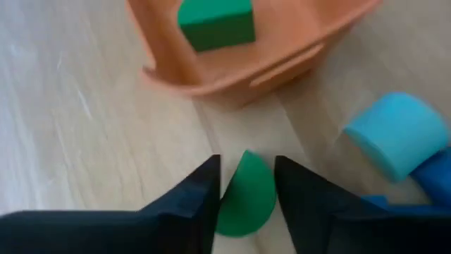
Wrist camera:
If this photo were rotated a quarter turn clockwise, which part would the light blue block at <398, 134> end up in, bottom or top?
Bottom

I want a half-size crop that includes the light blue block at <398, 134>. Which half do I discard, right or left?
Left

